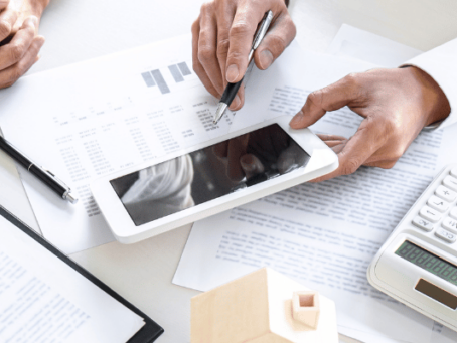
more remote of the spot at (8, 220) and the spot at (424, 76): the spot at (424, 76)
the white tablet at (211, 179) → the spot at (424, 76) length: 25.0 cm
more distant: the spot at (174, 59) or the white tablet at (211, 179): the spot at (174, 59)
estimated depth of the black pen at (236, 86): 62.7 cm
